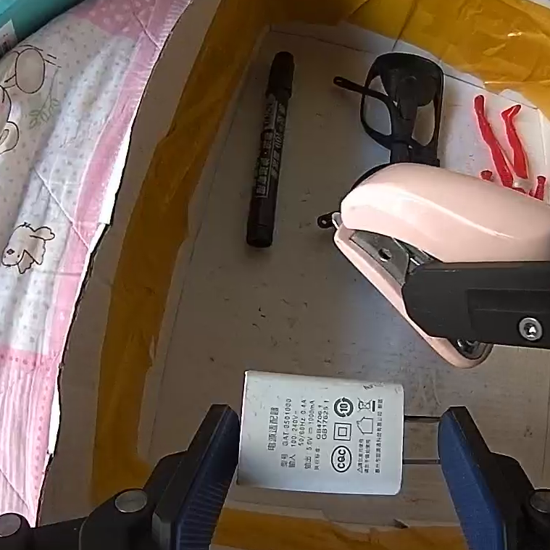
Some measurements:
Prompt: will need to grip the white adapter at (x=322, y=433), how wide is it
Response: 4.1 centimeters.

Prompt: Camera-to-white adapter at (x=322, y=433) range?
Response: 10.6 centimeters.

